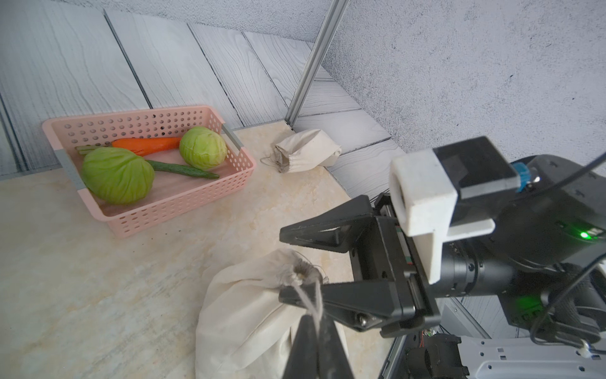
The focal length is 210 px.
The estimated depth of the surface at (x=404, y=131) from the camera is 629 mm.
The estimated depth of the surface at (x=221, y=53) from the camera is 478 mm.
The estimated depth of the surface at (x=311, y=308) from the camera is 127 mm.
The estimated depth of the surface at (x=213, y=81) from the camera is 510 mm.
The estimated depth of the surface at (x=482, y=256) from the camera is 165 mm.
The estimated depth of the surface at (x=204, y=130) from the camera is 479 mm.
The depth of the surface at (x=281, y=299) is 163 mm.
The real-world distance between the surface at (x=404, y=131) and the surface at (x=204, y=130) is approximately 543 mm.
